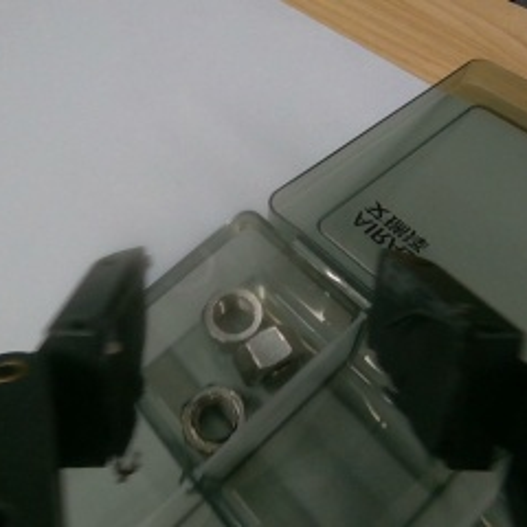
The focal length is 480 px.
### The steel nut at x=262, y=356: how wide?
approx. 0.5 inches

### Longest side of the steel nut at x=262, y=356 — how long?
approx. 0.8 inches

